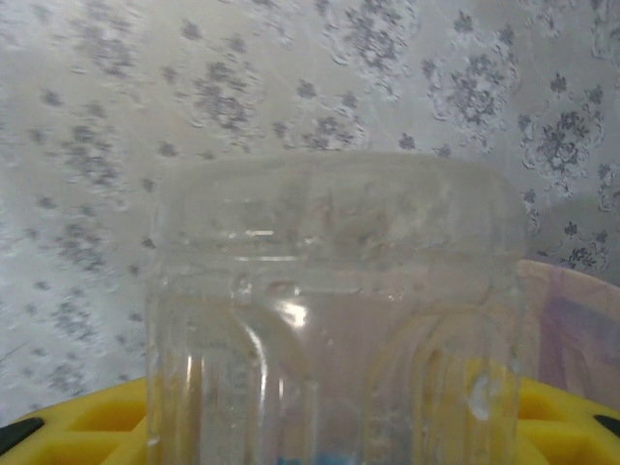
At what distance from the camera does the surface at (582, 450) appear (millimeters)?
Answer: I'd say 55 millimeters.
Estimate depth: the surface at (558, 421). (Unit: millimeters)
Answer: Looks like 61 millimeters.
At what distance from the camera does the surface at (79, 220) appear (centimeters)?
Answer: About 31.7 centimeters from the camera.
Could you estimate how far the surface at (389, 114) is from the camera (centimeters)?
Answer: The surface at (389, 114) sits about 28.3 centimeters away.
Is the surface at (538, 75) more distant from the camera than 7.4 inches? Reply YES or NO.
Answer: YES
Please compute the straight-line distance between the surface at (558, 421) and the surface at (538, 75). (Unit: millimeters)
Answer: The distance is about 285 millimeters.
